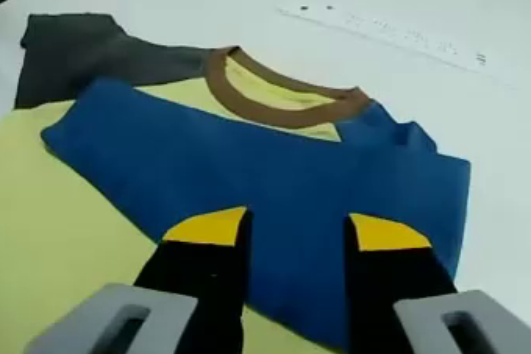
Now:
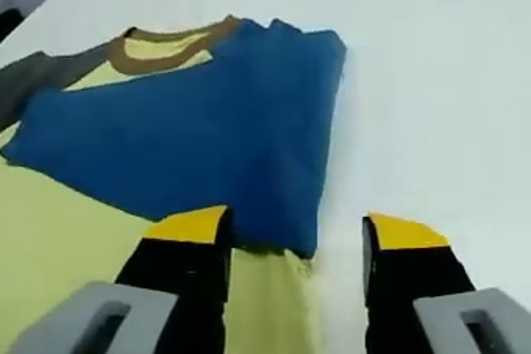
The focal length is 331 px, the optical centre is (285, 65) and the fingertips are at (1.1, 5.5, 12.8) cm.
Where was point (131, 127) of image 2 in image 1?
[215, 173]
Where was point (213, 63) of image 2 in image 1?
[339, 145]
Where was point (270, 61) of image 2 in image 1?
[402, 170]
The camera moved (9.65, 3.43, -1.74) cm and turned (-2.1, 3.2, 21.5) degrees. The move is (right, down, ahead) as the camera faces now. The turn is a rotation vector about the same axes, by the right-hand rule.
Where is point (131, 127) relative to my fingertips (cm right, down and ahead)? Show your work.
Match in image 1: (215, 173)
Lens distortion: too large to triangulate
Depth by eye ≈ 21.3 cm
Right of the camera ≈ -10.9 cm
Down from the camera ≈ 4.4 cm
From the fingertips = (right, down, depth) − fingertips = (-10.9, 4.4, 21.3) − (1.1, 5.5, 12.8) = (-12.0, -1.1, 8.5) cm
Between the fingers? no
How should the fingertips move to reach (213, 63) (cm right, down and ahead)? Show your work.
Match in image 1: (339, 145)
Lens distortion: small
With the camera's turn undone = (339, 145) rotated by (2.1, -3.2, -21.5) degrees = (343, 110)
Shift in x = 343 − 213 = 130 px
Pixels from centre = 343 − 285 = 58 px
Depth = (focal length × move right − pixels from centre × move ahead) / shift = (331 × 9.65 − 58 × (-1.74)) / 130 = (3194.15 − (-100.92)) / 130 = 3295.07 / 130 = 25.3 cm
Right of the camera ≈ -5.7 cm
Down from the camera ≈ -0.2 cm
From the fingertips = (right, down, depth) − fingertips = (-5.7, -0.2, 25.3) − (1.1, 5.5, 12.8) = (-6.8, -5.7, 12.5) cm
Between the fingers? no
